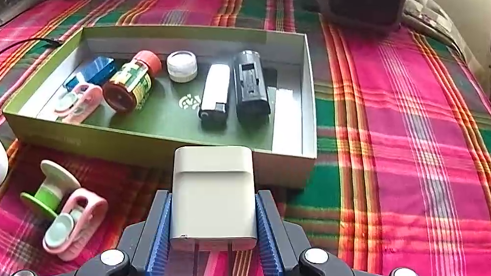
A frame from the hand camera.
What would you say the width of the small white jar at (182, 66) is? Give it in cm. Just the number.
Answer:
2.8
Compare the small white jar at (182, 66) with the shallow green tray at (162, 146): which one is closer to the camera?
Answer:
shallow green tray
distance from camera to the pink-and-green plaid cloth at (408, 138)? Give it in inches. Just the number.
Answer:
8.6
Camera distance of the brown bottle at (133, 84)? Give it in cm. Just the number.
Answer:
23.7
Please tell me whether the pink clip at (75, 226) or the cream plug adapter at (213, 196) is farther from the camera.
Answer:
pink clip
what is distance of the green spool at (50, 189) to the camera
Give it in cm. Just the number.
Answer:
17.4
